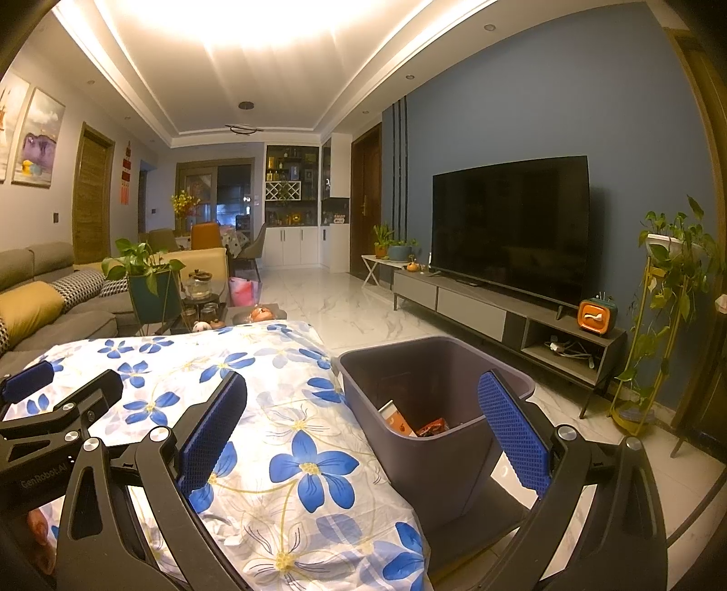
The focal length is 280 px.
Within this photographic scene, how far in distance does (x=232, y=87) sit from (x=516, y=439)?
3980 mm

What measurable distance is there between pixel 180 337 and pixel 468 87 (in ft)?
8.758

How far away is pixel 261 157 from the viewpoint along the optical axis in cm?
452.1

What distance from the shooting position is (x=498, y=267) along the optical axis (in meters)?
1.753

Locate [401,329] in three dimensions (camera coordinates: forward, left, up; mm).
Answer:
(2180, -306, -243)

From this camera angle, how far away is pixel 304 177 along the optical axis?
15.973 ft

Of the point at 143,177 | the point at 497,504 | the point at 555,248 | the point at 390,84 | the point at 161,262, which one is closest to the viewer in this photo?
the point at 497,504

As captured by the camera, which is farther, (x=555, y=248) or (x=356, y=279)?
(x=356, y=279)

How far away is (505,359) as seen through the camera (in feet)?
5.250

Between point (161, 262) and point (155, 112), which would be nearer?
point (161, 262)

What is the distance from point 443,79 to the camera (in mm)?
2068

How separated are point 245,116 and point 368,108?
1967mm

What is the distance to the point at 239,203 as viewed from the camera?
15.125ft

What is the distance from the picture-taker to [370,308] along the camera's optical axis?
2.743 meters

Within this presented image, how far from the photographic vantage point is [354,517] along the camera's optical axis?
8.58 inches

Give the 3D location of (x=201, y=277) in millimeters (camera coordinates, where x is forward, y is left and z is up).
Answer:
(1104, 714, 90)

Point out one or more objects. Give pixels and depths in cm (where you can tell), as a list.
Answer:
- grey plastic bin [435, 436]: 24.5 cm
- orange-and-white carton [395, 418]
- plant stand [672, 343]
- TV [508, 227]: 161.4 cm

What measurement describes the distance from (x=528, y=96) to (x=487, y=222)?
40.50 inches
